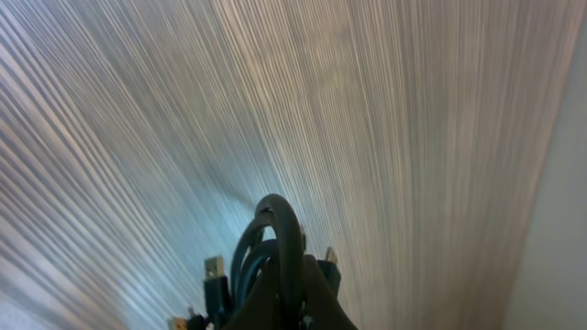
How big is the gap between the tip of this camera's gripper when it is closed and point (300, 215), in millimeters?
241

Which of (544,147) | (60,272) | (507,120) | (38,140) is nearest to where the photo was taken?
(38,140)

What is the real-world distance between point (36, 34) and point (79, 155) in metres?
0.087

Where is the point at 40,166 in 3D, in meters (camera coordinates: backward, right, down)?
(-0.225, -0.194, 0.000)

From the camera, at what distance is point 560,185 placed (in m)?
0.440

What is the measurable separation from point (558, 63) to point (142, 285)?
0.542 m

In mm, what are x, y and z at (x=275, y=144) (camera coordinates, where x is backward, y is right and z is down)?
(-283, -18, -20)

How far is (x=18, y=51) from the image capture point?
190mm

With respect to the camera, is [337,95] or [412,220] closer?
[337,95]

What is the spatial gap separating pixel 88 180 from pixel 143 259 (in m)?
0.100

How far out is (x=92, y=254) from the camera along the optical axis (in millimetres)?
273

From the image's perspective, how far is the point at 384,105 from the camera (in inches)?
11.94

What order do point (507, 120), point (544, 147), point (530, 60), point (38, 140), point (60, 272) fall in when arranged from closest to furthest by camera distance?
point (38, 140) → point (60, 272) → point (530, 60) → point (507, 120) → point (544, 147)

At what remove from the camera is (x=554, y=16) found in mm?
321

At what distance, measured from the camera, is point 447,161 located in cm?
37.5

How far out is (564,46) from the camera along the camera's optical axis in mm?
347

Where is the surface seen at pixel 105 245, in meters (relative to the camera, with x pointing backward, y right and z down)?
(-0.274, -0.175, 0.074)

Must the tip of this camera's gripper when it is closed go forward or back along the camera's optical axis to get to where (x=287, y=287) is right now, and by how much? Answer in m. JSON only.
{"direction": "back", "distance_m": 0.023}

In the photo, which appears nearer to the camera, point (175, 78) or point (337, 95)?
point (175, 78)

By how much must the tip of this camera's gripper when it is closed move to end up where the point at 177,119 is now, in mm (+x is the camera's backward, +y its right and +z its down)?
(-147, -94, -72)

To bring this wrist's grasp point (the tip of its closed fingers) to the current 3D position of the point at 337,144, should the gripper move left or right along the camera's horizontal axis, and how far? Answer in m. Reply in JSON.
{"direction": "right", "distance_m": 0.045}

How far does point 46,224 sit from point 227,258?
6.56 inches

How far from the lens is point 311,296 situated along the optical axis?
6.7cm

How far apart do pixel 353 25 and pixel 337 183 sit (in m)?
0.160

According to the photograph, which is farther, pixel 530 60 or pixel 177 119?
pixel 530 60

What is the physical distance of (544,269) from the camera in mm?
532

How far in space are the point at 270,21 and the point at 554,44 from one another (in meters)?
0.339
